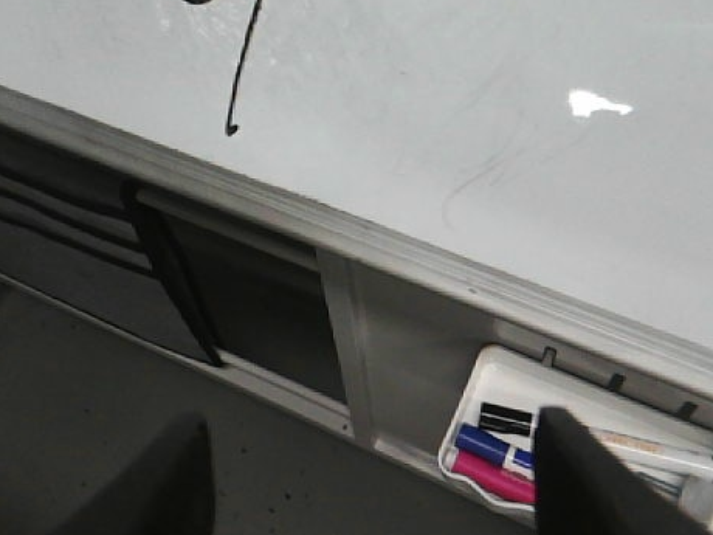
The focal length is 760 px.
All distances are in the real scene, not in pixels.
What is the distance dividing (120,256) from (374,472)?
0.655 metres

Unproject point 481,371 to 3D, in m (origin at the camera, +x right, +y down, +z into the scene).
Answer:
(0.077, 0.064, 0.467)

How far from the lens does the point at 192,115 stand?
37.1 centimetres

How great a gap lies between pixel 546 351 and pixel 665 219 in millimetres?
164

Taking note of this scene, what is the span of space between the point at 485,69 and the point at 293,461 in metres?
0.941

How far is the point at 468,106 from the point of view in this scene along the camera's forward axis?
317mm

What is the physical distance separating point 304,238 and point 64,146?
142 mm

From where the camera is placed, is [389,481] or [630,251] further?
[389,481]

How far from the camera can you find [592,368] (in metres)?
0.437

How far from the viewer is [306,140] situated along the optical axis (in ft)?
1.151

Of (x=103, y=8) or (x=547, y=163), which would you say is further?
(x=103, y=8)

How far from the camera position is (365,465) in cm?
114.9

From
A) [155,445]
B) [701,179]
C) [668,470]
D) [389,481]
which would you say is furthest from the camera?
[389,481]

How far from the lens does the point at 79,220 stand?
0.588 meters

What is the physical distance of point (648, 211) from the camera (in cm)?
29.9

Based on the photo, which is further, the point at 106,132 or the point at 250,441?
the point at 250,441

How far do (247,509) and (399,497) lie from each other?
0.735 ft

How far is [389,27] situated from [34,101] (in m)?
0.201

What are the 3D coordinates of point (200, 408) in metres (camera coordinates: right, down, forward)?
(-0.247, 0.224, 1.219)

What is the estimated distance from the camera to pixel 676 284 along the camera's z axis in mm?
302

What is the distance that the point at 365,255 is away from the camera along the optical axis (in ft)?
1.144

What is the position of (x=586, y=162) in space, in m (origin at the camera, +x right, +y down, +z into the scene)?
(0.093, -0.042, 0.304)

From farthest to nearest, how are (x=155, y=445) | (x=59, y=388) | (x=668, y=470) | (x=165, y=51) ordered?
1. (x=59, y=388)
2. (x=668, y=470)
3. (x=165, y=51)
4. (x=155, y=445)
